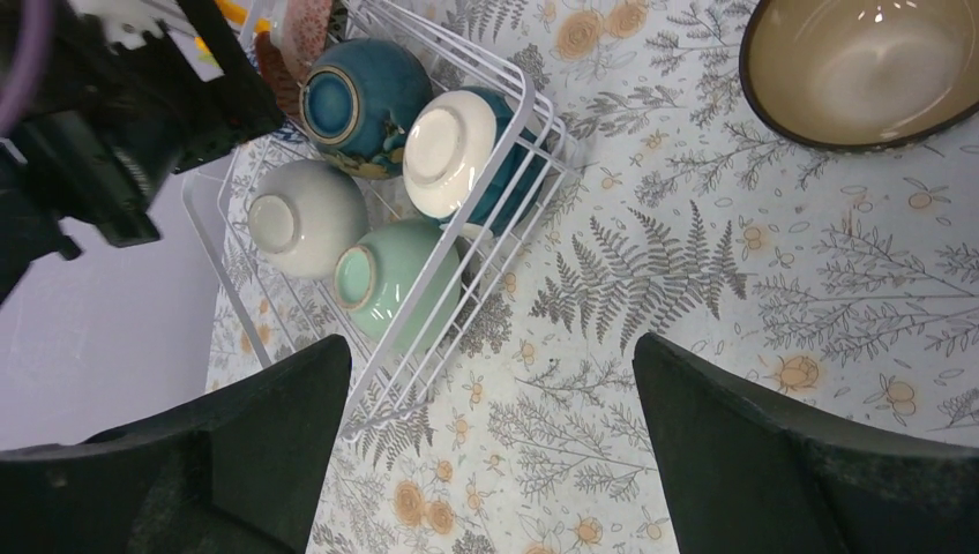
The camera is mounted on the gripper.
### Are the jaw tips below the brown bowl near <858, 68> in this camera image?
Yep.

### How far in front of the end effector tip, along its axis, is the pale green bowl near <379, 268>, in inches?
It's 6.8in.

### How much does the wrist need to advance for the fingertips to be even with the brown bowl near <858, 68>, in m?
0.176m more.

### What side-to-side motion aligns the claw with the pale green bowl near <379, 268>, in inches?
3.5in to the left, more or less.

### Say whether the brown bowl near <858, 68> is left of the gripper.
Nope.

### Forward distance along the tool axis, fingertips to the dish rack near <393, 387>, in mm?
Around 150mm to go.

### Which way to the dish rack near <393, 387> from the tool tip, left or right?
For the dish rack near <393, 387>, it's left.

